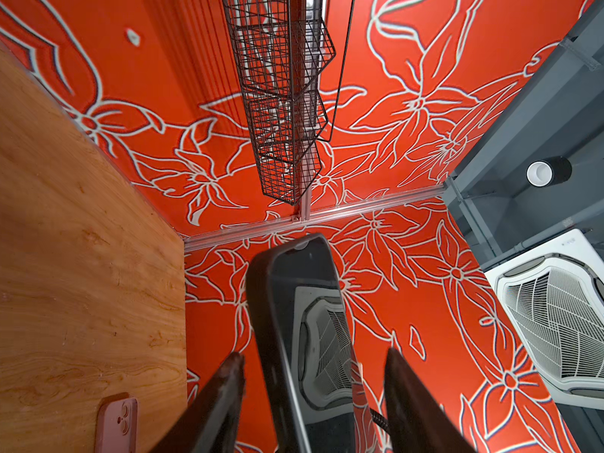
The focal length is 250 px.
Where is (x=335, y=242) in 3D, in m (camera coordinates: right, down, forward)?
(0.117, 0.050, 0.877)

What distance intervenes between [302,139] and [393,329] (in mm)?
580

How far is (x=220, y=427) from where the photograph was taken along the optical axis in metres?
0.07

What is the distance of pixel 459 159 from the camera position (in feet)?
2.70

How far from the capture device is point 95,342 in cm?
37.0

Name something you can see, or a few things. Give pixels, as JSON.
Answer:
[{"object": "matt dark phone case", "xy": [262, 298]}]

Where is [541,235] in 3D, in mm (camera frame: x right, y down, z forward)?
(1685, 58, 1733)

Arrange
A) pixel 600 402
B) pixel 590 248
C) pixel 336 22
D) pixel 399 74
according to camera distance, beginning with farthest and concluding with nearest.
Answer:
1. pixel 600 402
2. pixel 590 248
3. pixel 399 74
4. pixel 336 22

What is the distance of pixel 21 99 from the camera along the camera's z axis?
319 millimetres

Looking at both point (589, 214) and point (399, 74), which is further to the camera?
point (589, 214)

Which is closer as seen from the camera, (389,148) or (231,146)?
(231,146)

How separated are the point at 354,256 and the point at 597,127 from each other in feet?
8.17

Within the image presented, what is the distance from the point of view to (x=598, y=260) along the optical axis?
1.41m

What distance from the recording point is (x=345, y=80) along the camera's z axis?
47.9 cm

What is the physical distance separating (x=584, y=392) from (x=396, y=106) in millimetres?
2275

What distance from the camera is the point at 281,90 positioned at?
46.2 cm

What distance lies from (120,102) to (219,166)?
0.22m

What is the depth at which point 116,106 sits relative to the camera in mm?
430
